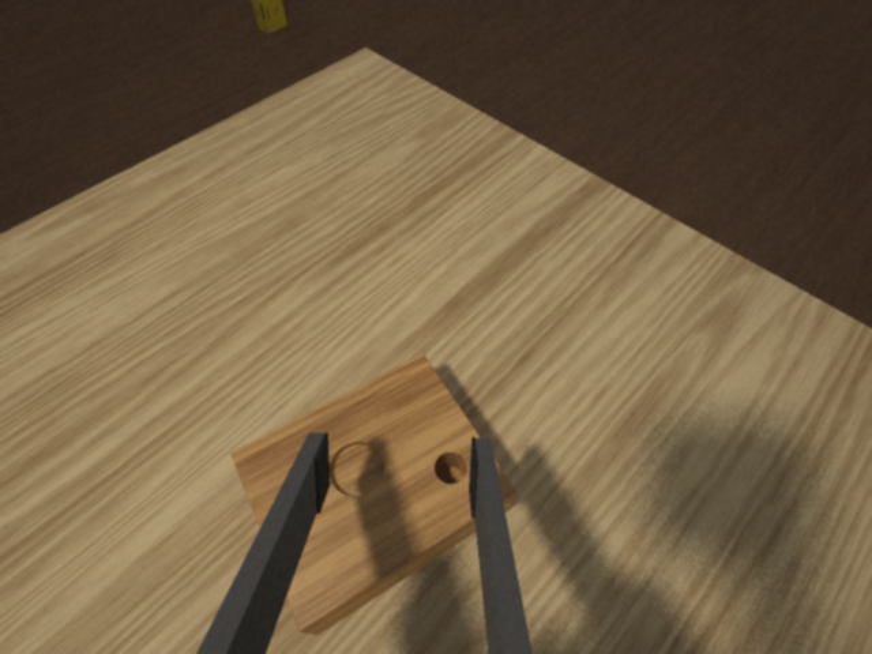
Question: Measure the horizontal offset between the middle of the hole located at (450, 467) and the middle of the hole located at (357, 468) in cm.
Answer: 3.6

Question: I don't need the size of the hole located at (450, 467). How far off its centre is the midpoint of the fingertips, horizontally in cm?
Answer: 1.9

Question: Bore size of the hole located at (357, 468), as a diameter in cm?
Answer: 2.1

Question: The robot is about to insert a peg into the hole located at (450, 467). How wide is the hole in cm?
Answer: 1.2

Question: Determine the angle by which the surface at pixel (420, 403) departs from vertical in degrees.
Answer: 90

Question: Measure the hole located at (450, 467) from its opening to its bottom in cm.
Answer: 1.8

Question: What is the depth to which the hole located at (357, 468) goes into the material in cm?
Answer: 0.4

